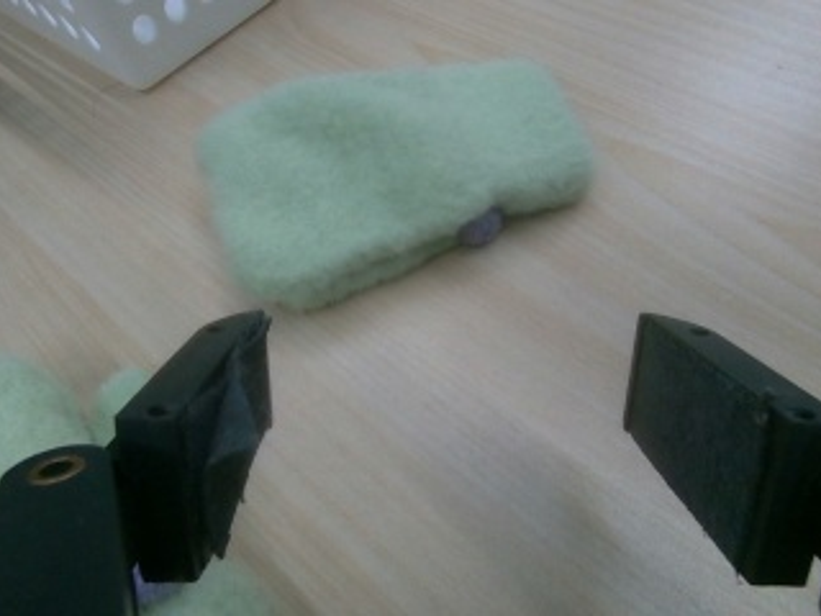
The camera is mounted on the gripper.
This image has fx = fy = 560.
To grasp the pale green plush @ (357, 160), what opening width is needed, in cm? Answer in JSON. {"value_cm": 5.8}
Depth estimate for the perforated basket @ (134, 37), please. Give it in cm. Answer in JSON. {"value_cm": 20.1}
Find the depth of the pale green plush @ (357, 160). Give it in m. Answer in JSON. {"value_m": 0.157}
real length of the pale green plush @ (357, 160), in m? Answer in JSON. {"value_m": 0.114}
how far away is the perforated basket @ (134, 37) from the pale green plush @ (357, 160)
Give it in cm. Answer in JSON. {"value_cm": 11.1}
